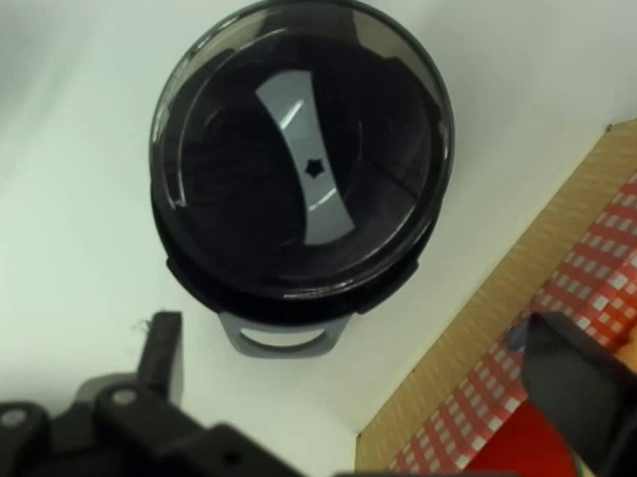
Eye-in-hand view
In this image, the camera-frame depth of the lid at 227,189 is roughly 231 millimeters.
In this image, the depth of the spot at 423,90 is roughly 236 millimeters.
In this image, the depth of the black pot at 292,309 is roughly 258 millimeters.
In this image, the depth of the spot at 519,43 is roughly 331 millimeters.
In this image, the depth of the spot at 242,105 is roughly 223 millimeters.
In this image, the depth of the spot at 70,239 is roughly 308 millimeters.
